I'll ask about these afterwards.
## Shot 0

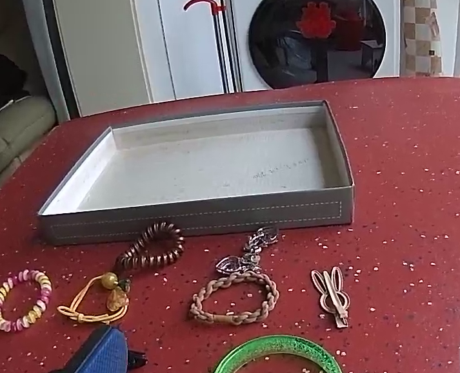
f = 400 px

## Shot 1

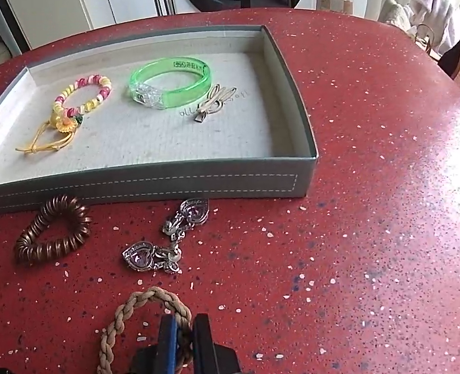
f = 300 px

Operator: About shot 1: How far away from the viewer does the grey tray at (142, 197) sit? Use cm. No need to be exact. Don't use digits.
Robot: Eighteen centimetres
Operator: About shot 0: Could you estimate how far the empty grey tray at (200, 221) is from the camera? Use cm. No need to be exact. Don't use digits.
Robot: Thirty-three centimetres
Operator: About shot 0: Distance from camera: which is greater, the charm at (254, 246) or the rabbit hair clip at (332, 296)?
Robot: The charm
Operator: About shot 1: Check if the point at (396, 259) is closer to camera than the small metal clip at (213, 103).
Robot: Yes
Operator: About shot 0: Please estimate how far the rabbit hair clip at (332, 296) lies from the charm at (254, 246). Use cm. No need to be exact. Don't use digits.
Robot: Eight centimetres
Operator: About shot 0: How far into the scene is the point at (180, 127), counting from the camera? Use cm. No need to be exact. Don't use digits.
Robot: Fifty-one centimetres
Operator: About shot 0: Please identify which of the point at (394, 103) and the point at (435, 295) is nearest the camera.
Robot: The point at (435, 295)
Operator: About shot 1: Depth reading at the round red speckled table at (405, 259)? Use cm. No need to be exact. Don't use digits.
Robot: Sixteen centimetres
